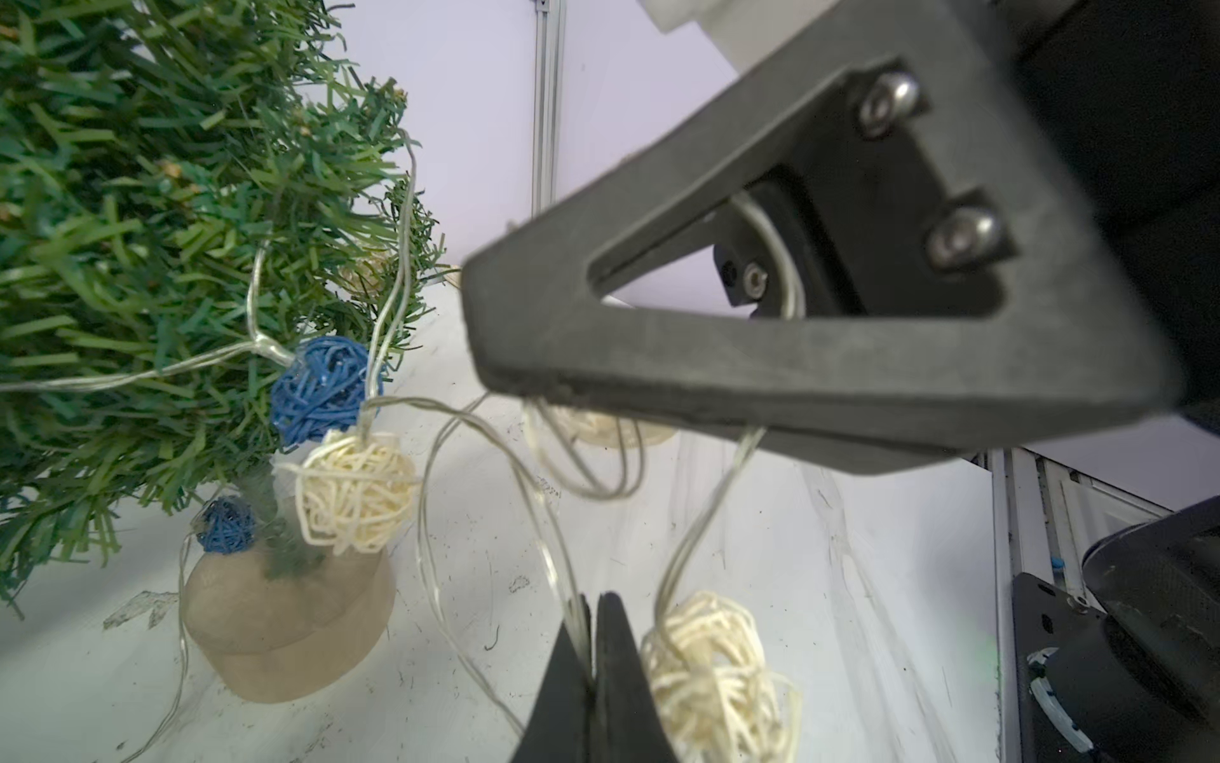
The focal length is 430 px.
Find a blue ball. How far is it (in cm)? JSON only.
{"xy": [319, 388], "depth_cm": 11.5}
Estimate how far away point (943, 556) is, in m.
0.37
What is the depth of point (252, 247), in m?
0.11
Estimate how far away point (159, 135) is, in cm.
10.5
